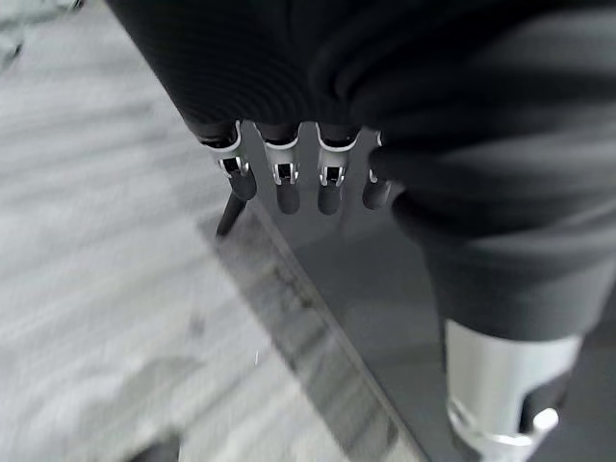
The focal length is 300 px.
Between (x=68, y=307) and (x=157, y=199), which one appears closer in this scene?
(x=68, y=307)

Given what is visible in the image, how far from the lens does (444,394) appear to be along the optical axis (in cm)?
37.9

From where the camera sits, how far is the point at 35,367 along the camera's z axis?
0.454 m

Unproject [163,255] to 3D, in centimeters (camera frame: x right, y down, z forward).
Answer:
(-30.1, 1.4, 59.6)

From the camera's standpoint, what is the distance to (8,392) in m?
0.430

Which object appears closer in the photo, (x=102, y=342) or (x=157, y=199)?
(x=102, y=342)

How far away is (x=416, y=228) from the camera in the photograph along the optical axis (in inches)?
2.60

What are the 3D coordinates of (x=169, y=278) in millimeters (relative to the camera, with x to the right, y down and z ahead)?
(-283, 59, 587)

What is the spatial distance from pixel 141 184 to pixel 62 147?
15.0cm

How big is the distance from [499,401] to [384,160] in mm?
68

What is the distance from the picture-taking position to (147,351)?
0.529 metres

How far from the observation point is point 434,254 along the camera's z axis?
6.4cm

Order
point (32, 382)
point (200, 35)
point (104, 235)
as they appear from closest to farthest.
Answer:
point (200, 35) < point (32, 382) < point (104, 235)

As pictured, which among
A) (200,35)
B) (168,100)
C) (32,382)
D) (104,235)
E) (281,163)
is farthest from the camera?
(168,100)

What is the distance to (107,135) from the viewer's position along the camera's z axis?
24.71 inches

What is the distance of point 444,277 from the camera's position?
0.065 metres

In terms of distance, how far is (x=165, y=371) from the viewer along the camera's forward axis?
53.1 centimetres

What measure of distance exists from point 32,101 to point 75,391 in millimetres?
551

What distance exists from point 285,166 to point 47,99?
726mm

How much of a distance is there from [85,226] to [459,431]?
65.7 centimetres

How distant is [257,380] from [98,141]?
58.1 cm

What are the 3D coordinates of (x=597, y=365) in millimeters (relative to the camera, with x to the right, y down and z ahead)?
(227, 94, 242)

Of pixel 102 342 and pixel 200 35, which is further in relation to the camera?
pixel 102 342
